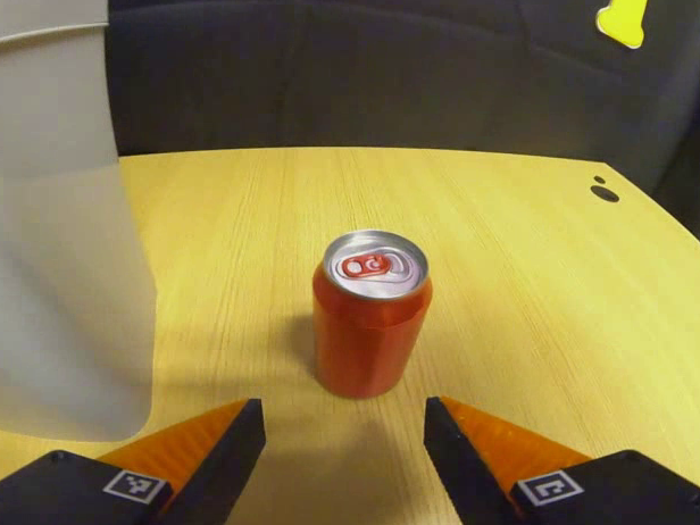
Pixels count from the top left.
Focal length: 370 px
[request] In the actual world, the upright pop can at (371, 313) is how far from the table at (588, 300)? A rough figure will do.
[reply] 287 millimetres
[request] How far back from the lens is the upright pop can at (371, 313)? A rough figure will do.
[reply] 183 millimetres
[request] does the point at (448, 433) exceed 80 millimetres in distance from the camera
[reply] yes
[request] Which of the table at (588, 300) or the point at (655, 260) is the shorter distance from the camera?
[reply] the table at (588, 300)
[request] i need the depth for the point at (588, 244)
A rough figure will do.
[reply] 409 millimetres
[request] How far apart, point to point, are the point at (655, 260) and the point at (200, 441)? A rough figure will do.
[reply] 579 millimetres
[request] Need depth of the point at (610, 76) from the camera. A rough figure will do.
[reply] 446 millimetres
